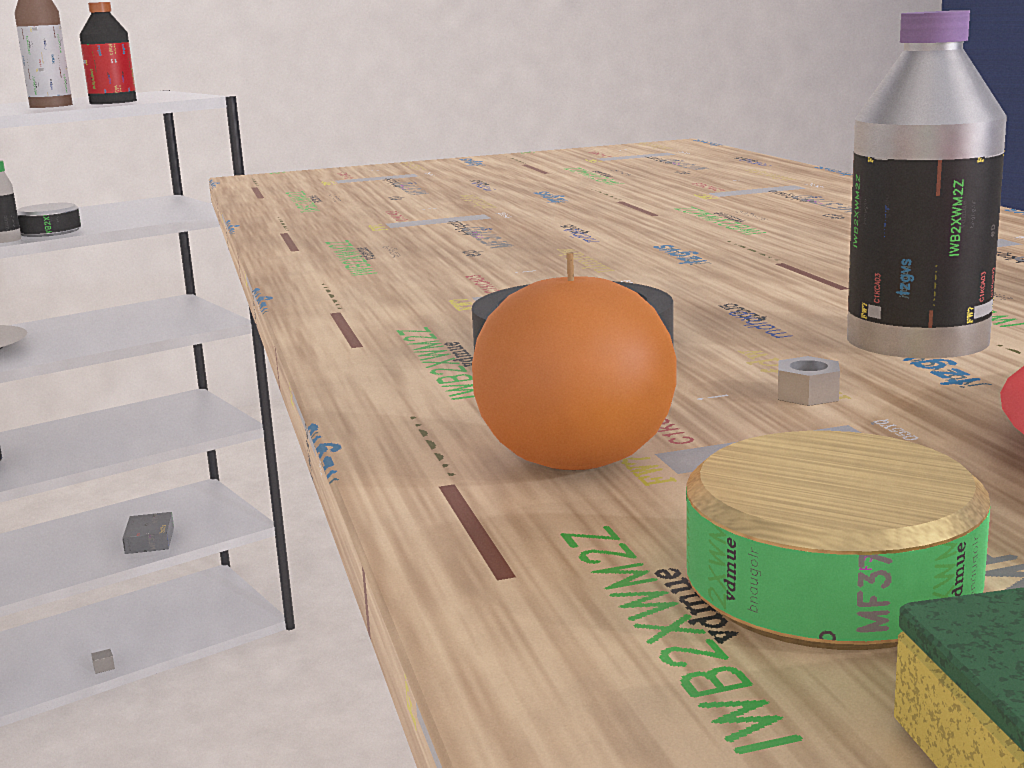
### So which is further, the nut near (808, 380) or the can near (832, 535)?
The nut

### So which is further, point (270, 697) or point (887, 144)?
Point (270, 697)

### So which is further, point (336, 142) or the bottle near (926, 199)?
Point (336, 142)

